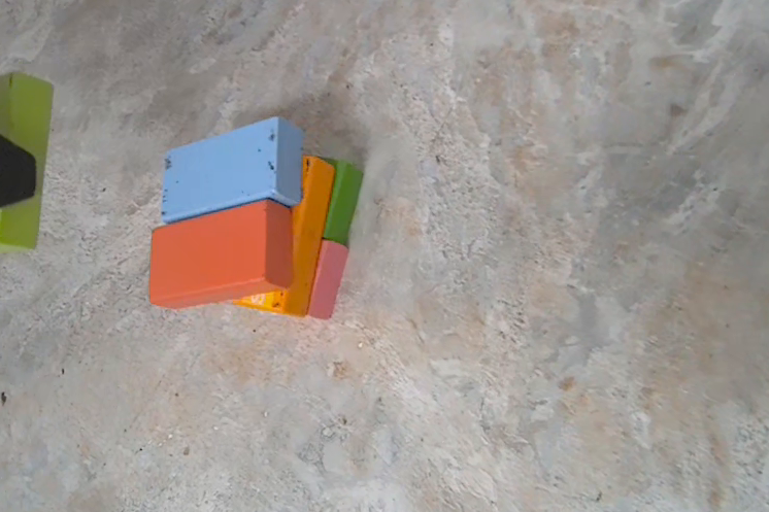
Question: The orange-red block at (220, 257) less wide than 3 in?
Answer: yes

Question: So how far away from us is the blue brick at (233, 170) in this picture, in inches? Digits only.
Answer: 10.5

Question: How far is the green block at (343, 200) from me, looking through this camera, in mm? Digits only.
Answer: 285

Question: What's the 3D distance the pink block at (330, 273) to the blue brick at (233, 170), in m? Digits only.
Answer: 0.053

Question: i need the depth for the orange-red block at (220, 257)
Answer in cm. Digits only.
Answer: 26.2

